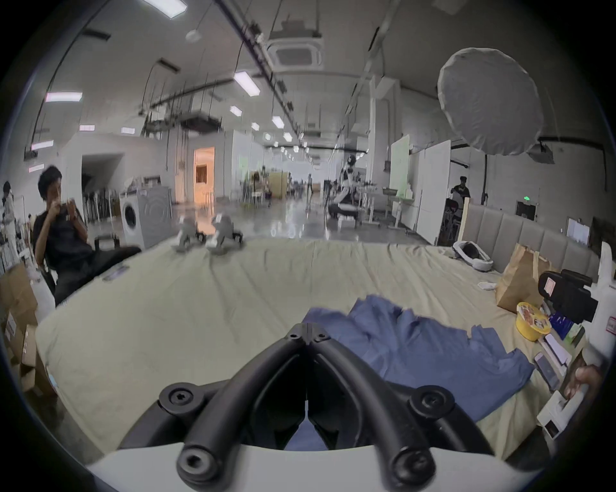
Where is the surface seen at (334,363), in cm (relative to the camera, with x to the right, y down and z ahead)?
(1.2, 5.1, 6.8)

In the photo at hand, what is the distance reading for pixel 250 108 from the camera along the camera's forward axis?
5454 millimetres

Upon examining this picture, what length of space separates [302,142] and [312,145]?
0.420 metres

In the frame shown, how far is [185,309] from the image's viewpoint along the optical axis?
39.7 centimetres

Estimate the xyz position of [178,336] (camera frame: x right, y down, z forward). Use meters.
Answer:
(-0.289, 0.201, 0.307)

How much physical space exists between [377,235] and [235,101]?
22.180 feet

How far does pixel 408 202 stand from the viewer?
3680mm

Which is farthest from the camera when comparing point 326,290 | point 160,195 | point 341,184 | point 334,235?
point 341,184

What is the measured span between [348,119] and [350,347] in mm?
8084

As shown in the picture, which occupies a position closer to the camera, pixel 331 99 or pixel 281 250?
pixel 281 250

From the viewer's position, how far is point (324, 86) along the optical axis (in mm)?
4799

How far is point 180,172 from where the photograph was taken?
18.661 ft

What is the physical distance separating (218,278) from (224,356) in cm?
32.9

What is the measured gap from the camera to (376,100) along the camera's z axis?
453.4 centimetres

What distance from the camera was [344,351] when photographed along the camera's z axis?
74 mm

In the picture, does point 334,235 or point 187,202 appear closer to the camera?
point 334,235

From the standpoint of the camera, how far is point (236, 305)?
0.449m

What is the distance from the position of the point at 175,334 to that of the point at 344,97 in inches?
308.82

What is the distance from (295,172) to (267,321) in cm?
737.3

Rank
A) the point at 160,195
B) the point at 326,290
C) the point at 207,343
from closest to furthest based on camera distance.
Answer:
the point at 207,343 < the point at 326,290 < the point at 160,195

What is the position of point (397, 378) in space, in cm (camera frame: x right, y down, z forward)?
(17.0, 24.9, 25.9)

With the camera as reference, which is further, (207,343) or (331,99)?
(331,99)

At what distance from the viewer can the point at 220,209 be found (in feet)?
16.768
